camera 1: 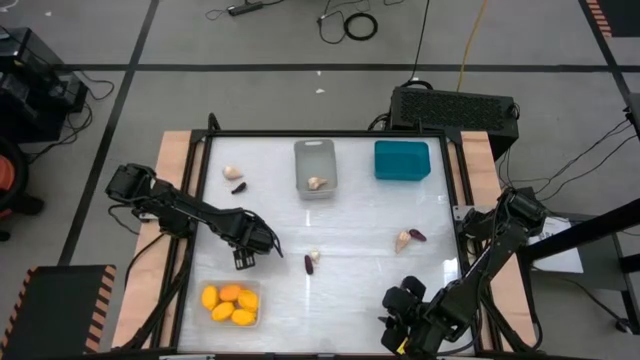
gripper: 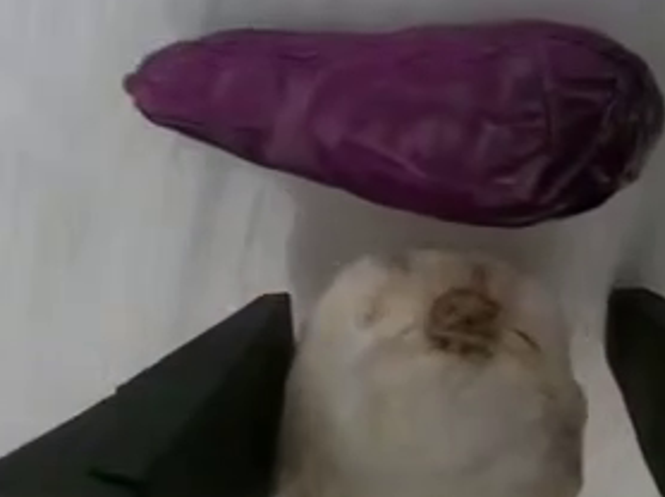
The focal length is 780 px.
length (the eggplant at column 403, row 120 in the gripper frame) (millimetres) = 53
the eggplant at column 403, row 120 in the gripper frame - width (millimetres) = 19
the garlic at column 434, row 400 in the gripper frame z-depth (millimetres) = 81
